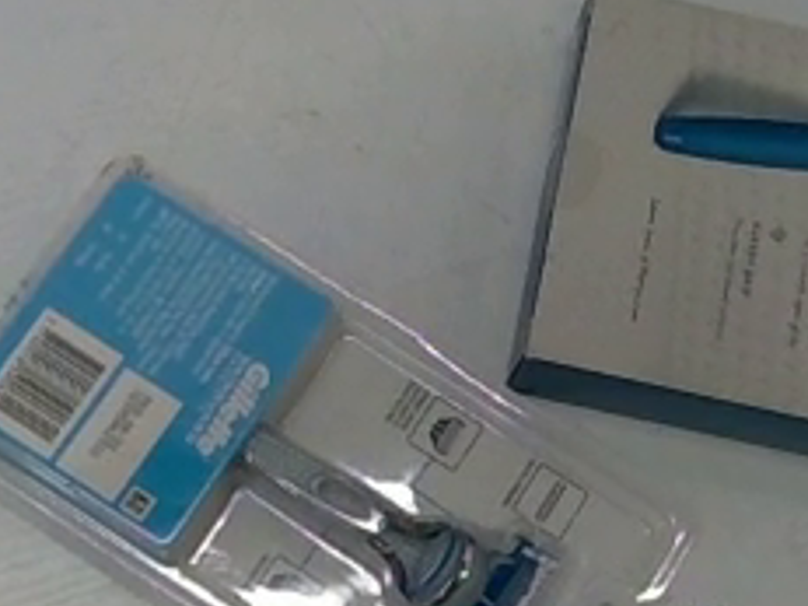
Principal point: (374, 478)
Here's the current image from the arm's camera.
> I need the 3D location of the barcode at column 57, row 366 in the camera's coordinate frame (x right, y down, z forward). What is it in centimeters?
(-8.3, -2.9, 36.0)
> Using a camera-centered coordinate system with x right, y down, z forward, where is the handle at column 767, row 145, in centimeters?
(10.7, -9.0, 37.3)
